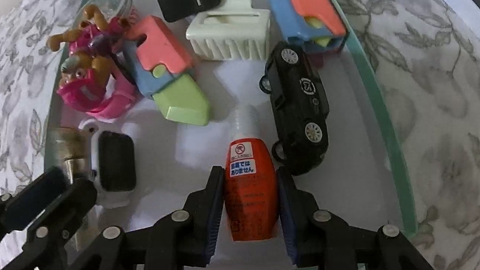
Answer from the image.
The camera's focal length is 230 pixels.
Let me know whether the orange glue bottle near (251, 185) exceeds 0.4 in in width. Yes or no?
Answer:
Yes.
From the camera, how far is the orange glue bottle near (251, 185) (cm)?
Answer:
10.2
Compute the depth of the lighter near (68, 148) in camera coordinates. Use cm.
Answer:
10.0
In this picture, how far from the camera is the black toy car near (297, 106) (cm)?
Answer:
11.1
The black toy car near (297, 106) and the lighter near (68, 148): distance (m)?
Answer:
0.128
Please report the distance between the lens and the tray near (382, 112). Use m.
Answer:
0.111
